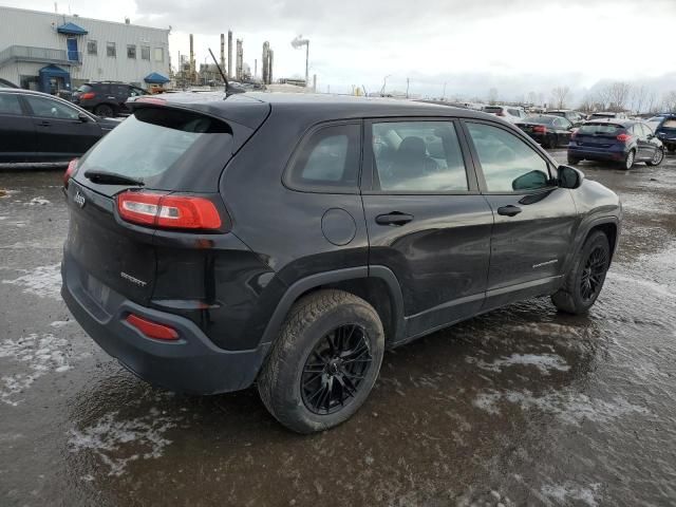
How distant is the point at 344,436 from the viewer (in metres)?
2.82

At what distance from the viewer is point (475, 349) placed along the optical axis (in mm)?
3885

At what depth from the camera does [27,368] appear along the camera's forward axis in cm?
325

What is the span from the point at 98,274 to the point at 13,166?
9.80 meters

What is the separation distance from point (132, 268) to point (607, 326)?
3.78m

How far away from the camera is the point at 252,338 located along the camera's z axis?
2467 mm

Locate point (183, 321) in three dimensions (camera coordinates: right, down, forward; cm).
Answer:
(-67, 30, 234)

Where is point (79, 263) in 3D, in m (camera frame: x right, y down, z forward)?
(-1.37, 0.05, 2.86)

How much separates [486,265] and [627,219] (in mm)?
6883

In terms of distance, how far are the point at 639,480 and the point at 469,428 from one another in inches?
32.5

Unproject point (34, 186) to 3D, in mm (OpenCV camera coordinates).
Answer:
(-4995, -1103, 8844)

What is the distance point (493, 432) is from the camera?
9.54ft

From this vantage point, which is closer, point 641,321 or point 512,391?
point 512,391

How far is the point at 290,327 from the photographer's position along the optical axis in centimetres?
257

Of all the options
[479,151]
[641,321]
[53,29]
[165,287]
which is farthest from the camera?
[53,29]

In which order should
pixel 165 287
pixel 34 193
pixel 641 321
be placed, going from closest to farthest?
pixel 165 287 → pixel 641 321 → pixel 34 193

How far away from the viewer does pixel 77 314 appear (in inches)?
111

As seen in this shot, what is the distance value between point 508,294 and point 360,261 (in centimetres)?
152

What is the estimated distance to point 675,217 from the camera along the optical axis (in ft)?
31.2

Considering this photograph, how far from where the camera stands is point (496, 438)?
9.37 ft

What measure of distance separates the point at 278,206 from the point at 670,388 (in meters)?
2.85

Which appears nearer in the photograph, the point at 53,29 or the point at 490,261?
the point at 490,261

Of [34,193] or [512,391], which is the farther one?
[34,193]
